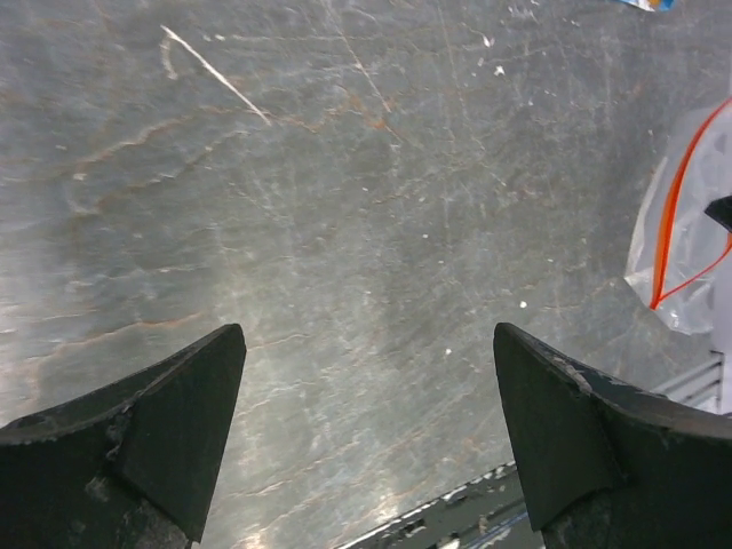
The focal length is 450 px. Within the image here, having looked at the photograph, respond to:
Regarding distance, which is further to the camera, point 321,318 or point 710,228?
point 710,228

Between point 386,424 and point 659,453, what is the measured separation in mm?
282

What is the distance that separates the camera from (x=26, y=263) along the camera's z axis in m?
0.20

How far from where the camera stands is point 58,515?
6.3 centimetres

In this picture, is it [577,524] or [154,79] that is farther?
[154,79]

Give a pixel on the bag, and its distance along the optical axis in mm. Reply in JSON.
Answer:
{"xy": [700, 246], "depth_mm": 625}

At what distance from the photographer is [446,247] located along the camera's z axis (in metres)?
0.35

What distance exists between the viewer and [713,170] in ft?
2.05

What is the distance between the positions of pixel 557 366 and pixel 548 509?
0.109ft

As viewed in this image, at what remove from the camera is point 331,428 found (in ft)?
0.99

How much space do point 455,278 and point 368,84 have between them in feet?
0.52

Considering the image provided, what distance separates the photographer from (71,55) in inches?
7.98

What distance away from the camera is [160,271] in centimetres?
23.3

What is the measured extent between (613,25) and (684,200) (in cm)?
26.4

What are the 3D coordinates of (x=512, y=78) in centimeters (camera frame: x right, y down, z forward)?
(11.7, -16.4, 37.1)

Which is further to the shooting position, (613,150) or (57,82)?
(613,150)

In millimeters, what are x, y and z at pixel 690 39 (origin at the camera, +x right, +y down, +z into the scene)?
(394, -291, 548)

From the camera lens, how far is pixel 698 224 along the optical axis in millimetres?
615
